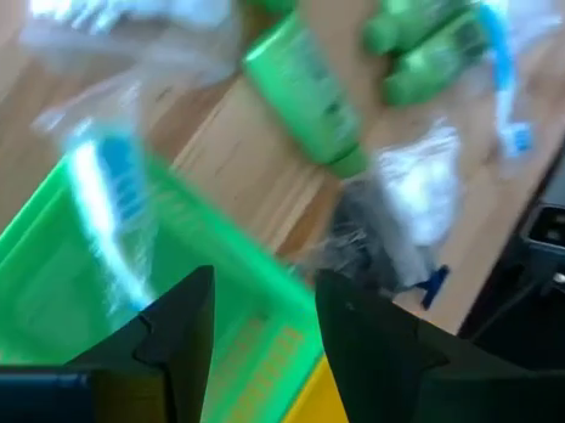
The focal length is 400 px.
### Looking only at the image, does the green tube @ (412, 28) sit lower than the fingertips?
No.

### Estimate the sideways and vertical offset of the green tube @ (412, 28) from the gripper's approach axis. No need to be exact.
10 centimetres right; 9 centimetres up.

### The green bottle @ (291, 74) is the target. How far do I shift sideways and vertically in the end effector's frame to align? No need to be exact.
2 centimetres right; 6 centimetres up.

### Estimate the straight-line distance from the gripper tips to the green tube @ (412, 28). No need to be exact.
22 centimetres.

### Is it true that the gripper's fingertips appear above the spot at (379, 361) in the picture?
Yes.

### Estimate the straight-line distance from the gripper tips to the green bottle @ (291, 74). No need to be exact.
14 centimetres.

